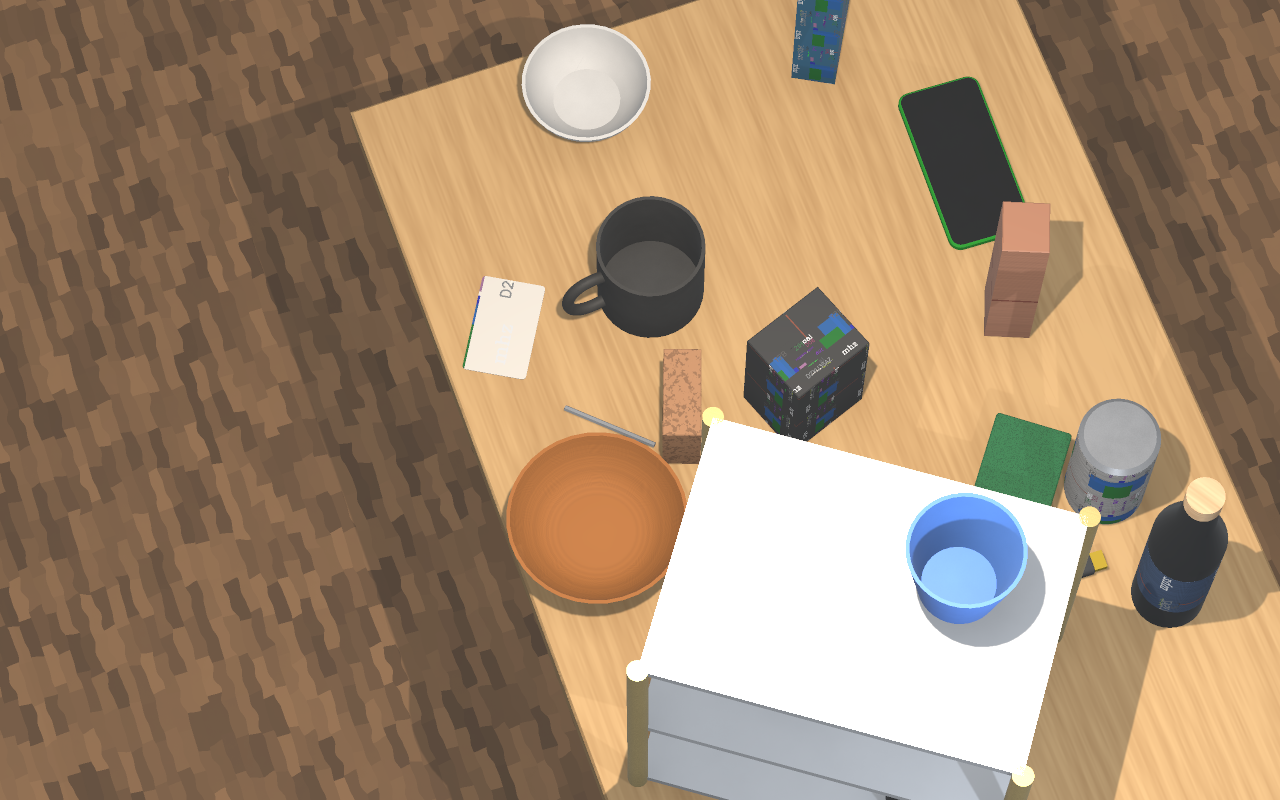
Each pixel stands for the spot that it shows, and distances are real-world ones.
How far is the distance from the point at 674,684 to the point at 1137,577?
0.41 m

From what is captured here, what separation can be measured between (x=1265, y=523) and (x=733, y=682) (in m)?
1.29

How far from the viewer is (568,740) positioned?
391.8cm

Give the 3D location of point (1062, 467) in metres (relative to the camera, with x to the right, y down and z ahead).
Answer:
(0.345, 0.055, 3.180)

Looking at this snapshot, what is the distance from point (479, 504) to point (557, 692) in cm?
21.8

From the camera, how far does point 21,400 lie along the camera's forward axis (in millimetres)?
4054

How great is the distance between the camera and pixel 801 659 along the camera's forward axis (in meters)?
2.85

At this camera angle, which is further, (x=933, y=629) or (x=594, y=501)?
(x=594, y=501)

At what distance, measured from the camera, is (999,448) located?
3186 millimetres

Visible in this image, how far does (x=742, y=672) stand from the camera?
9.350 ft

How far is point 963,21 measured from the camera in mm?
3361

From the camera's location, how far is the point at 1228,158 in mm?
4154

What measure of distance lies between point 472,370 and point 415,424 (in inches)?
31.83

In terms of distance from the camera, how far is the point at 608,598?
313.5 cm

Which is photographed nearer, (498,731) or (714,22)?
(714,22)

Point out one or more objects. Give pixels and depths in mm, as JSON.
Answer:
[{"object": "box", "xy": [1017, 269], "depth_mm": 3121}]

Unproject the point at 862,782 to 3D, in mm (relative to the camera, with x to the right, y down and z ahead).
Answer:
(169, 291, 2962)

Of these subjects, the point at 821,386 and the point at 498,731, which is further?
the point at 498,731
